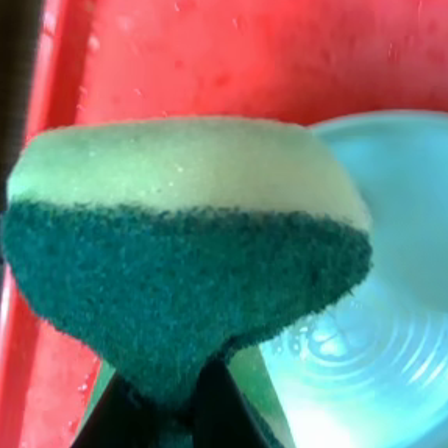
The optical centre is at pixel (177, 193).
Q1. Report the vector from the camera to the sponge as three numbers in meters, with axes x right, y down, z forward.
A1. 0.001, 0.004, 0.068

